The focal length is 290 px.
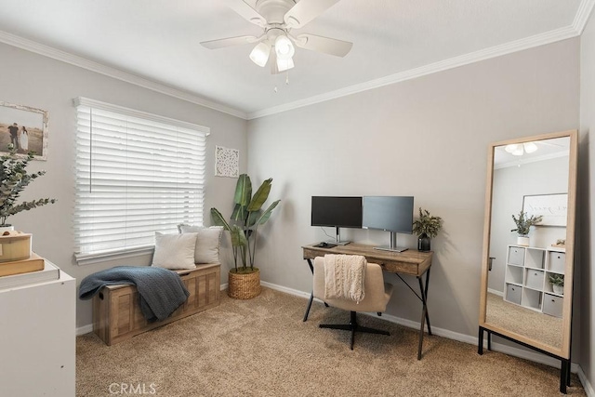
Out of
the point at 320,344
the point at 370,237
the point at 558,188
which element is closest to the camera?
the point at 558,188

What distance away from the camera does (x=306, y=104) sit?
3.65m

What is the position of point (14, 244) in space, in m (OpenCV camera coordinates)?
(-1.16, 0.19, 1.18)

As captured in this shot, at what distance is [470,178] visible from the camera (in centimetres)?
254

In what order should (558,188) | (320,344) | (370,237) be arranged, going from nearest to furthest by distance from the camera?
(558,188)
(320,344)
(370,237)

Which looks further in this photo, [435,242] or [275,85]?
[275,85]

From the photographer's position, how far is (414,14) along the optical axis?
197 centimetres

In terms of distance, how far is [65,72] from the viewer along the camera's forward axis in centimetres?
258

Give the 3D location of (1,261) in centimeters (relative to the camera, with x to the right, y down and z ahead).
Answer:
(-118, 25, 115)

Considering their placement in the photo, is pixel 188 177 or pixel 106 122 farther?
pixel 188 177

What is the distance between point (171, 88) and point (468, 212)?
3370mm

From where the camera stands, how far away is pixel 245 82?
313 cm

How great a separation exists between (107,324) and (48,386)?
1.48m

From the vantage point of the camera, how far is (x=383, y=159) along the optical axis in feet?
10.0

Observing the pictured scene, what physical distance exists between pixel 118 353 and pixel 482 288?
9.90ft

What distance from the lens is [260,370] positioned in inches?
84.0

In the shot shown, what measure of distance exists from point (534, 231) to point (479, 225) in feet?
1.32

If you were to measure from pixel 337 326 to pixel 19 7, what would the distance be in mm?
3419

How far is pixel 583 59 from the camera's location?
6.70ft

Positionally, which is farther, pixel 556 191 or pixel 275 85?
pixel 275 85

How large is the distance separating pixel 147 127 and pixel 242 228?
5.65 ft

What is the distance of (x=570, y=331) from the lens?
1.92 m

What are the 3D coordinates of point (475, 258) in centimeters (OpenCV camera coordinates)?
(156, 53, 252)
